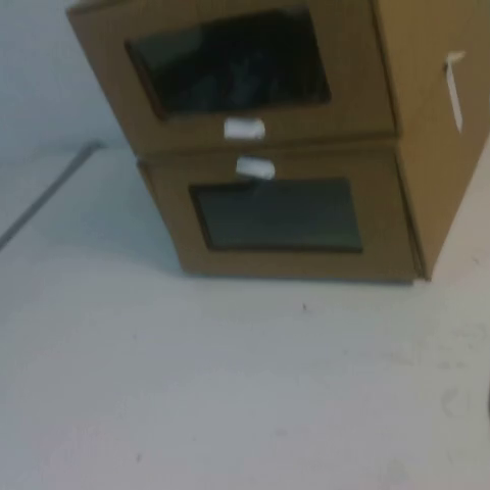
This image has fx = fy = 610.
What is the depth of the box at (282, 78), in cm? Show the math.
Actual size ≈ 30.1 cm
Opposite edges: (98, 78), (435, 78)
Size in the image = 435 − 98 = 337 px
Distance from the camera = focal length × actual size / size in the image = 610 × 30.1 / 337 = 54.5 cm
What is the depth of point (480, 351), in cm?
47.0
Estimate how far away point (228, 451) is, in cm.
45.6
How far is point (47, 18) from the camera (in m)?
0.96
